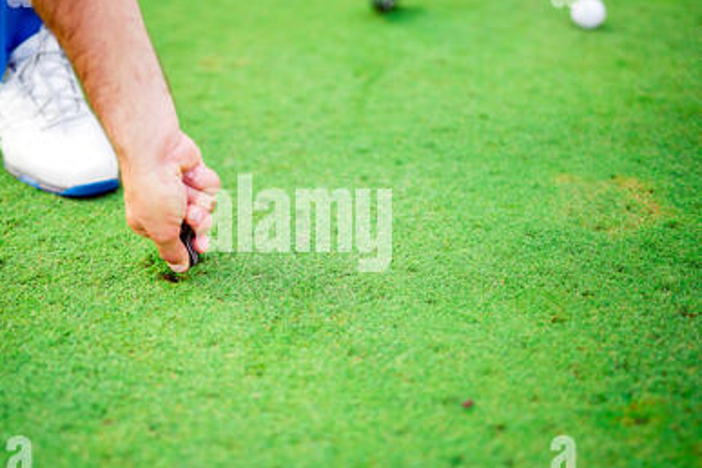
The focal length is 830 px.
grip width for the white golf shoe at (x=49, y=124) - 11 cm.
